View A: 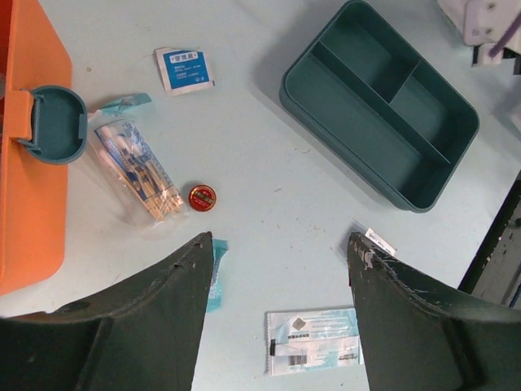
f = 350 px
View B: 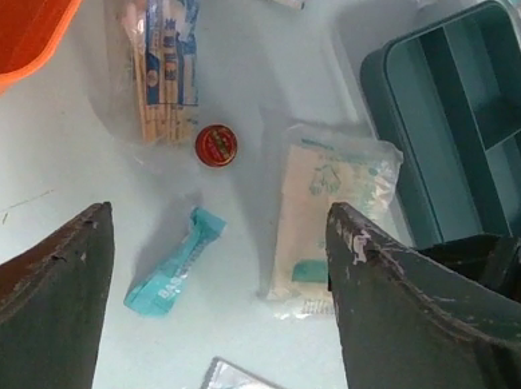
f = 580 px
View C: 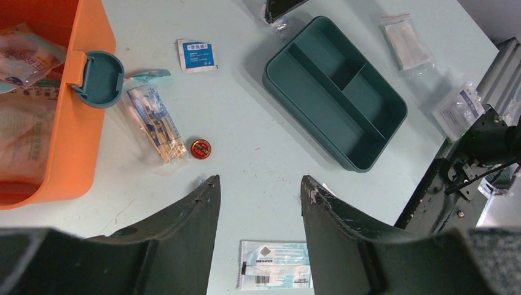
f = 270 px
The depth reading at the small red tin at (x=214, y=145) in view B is 35.0 cm.
